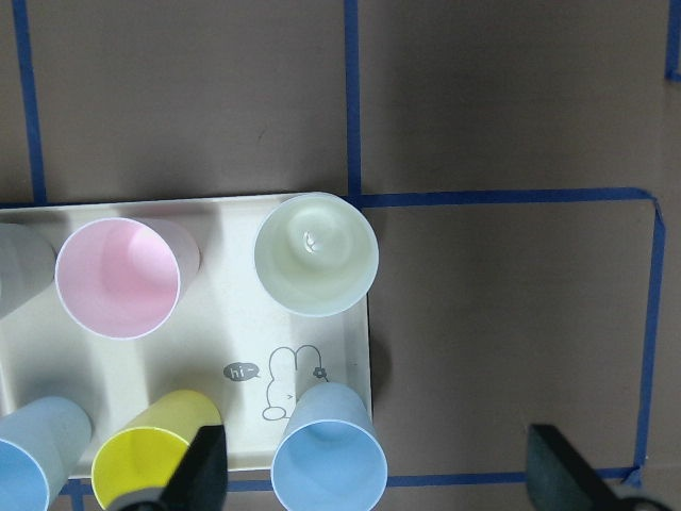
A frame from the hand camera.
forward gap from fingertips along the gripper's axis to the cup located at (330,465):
20.4cm.
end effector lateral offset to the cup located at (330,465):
Left 2.3cm.
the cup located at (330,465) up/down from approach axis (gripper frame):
Down 12.4cm.
